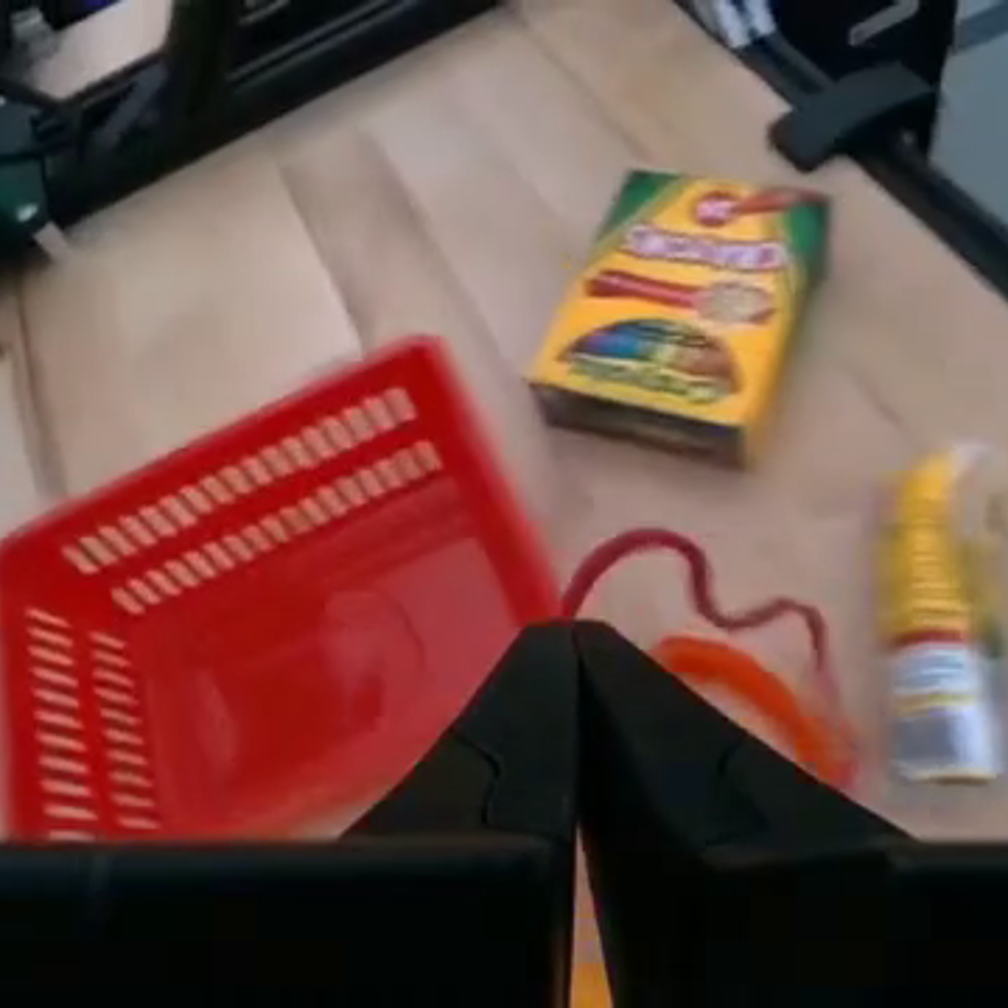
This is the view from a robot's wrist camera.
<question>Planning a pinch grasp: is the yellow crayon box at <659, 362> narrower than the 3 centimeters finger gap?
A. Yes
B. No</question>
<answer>B</answer>
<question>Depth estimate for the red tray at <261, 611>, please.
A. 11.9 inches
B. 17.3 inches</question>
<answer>A</answer>
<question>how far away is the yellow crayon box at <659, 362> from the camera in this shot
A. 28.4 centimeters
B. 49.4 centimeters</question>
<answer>A</answer>
